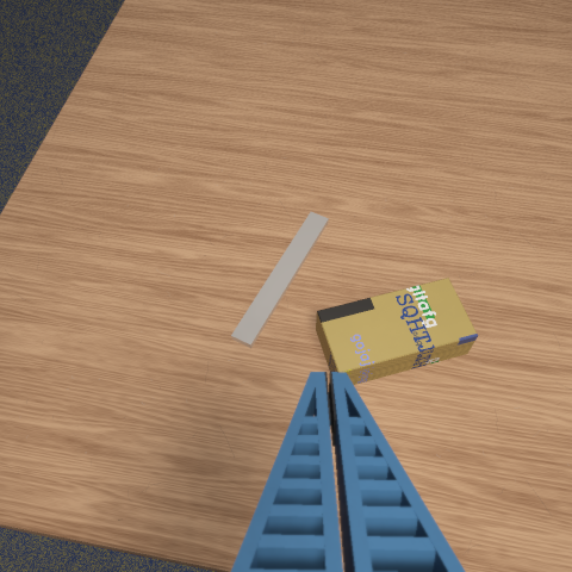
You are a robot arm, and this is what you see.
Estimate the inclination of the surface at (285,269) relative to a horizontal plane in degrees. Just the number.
0

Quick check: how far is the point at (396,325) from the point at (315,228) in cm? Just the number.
13.3

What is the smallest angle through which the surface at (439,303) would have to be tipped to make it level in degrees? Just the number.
0

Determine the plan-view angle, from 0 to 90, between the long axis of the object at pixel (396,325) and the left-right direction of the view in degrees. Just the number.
15

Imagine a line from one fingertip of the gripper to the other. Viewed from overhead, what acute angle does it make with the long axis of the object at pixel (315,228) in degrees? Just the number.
64

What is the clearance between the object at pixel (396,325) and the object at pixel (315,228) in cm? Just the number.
3.9

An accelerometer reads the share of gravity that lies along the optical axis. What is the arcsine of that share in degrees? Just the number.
58

